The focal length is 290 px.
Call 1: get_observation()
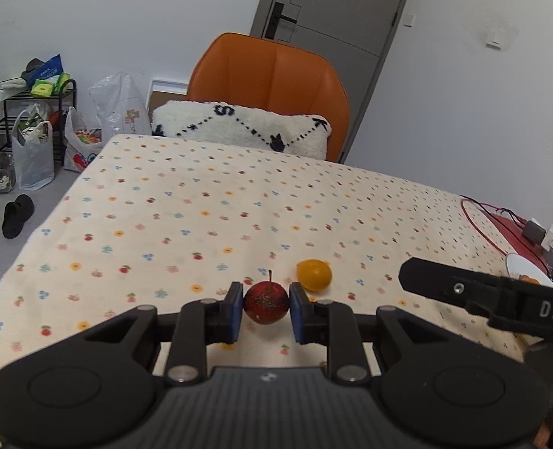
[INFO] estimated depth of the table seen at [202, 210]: 25.8cm.
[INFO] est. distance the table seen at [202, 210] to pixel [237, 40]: 64.9cm.
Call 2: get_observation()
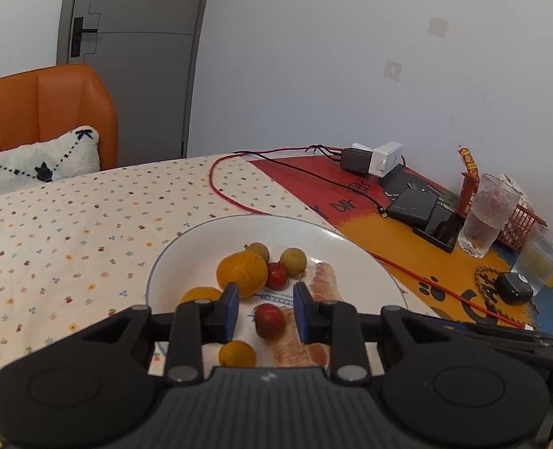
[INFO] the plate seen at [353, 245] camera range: 28.0cm.
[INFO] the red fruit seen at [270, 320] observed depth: 19.8cm.
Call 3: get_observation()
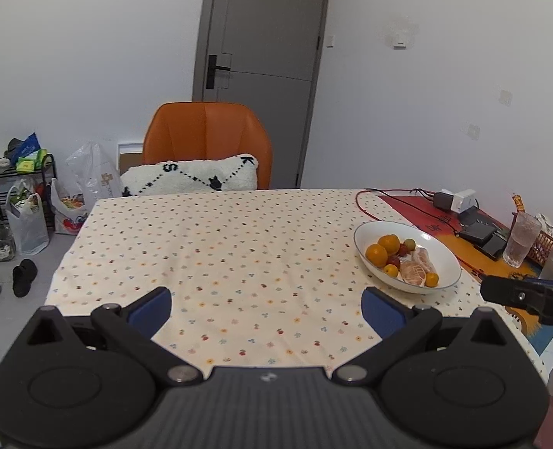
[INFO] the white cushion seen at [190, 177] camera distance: 88.9cm.
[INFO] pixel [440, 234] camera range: 62.2cm.
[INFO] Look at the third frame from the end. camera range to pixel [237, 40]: 67.4cm.
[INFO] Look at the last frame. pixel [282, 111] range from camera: 197.8cm.
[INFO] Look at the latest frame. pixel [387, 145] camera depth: 136.0cm.
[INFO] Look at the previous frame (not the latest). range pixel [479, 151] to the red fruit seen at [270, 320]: 69.8cm.
